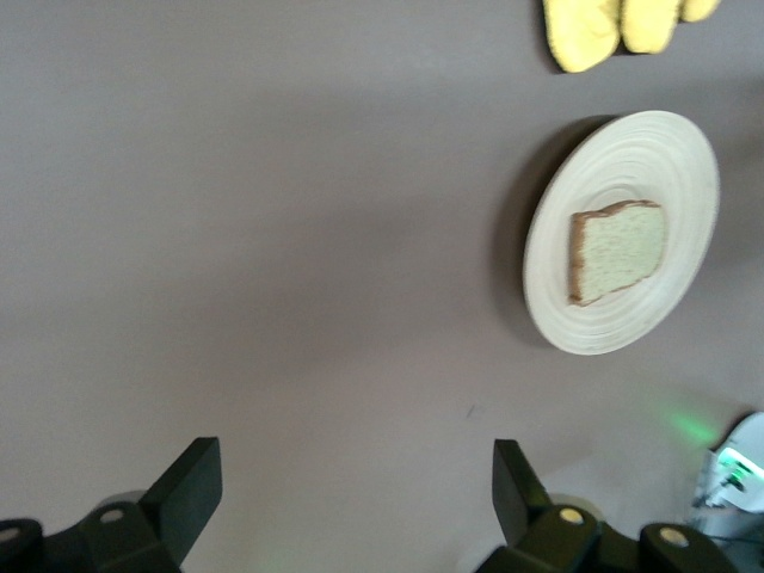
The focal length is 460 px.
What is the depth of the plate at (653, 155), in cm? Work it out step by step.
Physical size: about 29.4 cm
Opposite edges: (562, 349), (678, 116)
Size in pixels = sqrt((678 - 562)^2 + (349 - 116)^2) = 260 px
Depth = focal length * physical size / size in pixels = 460 * 29.4 / 260 = 52.0 cm
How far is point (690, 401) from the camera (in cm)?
82.6
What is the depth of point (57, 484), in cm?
42.6
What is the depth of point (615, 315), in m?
0.608
